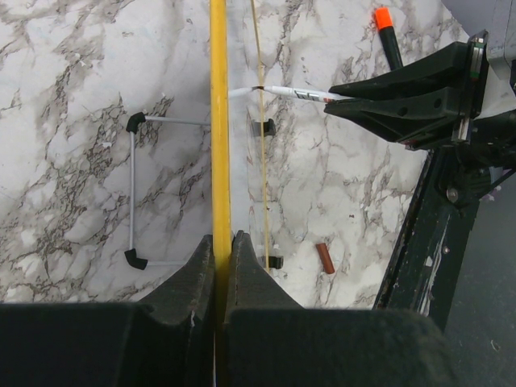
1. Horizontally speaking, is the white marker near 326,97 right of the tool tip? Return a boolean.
True
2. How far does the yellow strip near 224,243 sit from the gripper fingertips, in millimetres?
29 mm.
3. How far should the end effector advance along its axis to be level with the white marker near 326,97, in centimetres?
21.6 cm.
